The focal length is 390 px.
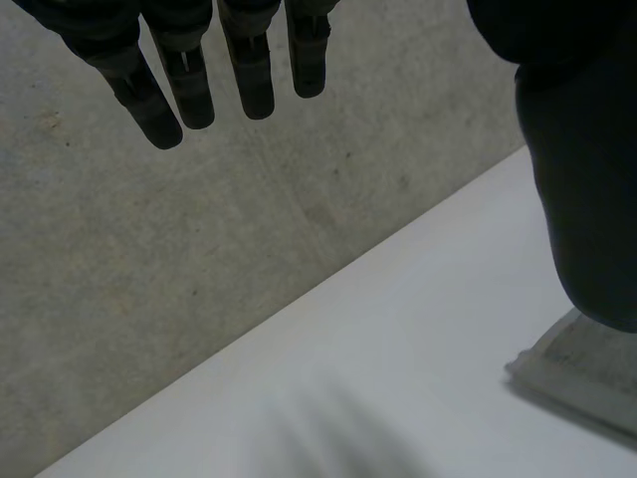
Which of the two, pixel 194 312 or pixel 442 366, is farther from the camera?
pixel 194 312

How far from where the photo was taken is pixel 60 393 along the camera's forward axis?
0.544 meters

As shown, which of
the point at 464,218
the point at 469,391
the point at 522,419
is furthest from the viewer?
the point at 464,218

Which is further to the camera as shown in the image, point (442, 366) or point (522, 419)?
point (442, 366)

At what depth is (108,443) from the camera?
52.2cm

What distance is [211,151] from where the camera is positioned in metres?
0.610

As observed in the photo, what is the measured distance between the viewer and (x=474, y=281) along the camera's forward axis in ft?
1.483

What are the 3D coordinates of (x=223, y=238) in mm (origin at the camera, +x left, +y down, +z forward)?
(152, -6, 620)

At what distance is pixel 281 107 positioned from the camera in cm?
64.9

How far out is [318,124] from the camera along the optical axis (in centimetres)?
67.4

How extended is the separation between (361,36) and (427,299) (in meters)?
0.500

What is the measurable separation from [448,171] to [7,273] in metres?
0.743

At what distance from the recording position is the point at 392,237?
710 millimetres

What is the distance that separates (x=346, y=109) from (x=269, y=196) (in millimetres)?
213

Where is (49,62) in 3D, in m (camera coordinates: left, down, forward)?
(0.370, -0.247, 0.530)

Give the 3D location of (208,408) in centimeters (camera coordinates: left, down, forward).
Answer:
(13.9, 20.8, 48.5)

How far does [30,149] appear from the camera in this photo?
525 mm

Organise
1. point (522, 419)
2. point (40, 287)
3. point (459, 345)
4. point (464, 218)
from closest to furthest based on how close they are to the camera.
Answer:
point (522, 419), point (459, 345), point (40, 287), point (464, 218)

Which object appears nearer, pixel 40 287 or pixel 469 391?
pixel 469 391

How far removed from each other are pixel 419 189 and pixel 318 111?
242 mm

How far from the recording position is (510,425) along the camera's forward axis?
27.4cm

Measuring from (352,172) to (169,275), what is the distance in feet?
1.156

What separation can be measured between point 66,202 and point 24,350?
8.21 inches
